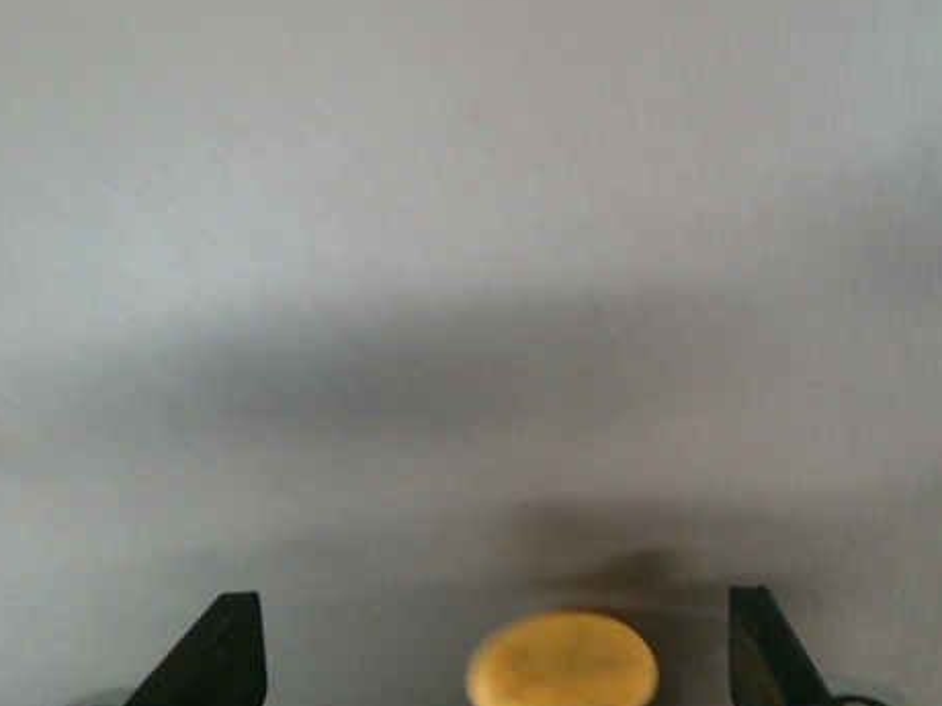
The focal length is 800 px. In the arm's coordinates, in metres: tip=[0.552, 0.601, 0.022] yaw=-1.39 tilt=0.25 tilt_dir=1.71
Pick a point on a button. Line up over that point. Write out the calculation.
Button: at (562, 680)
Going straight down, the gripper lands at: (528, 556)
Gap right in the picture ~ 0.013 m
Gap up in the picture ~ -0.019 m
Picture right, in the arm's axes = (cos(yaw), sin(yaw)) = (cos(-1.39), sin(-1.39)) = (0.180, -0.984)
Picture up, in the arm's axes = (-sin(yaw), cos(yaw)) = (0.984, 0.180)
Move = gap right * picture right + gap up * picture up = 0.013 * (0.180, -0.984) + (-0.019) * (0.984, 0.180) = (-0.016, -0.016) m
Goal = tip + move = (0.552, 0.601) + (-0.016, -0.016) = (0.536, 0.585) m
Length of the move = sqrt((-0.016)**2 + (-0.016)**2) = 0.023 m
Already lined up (within 0.02 m)? 0.023 >= 0.02, so no
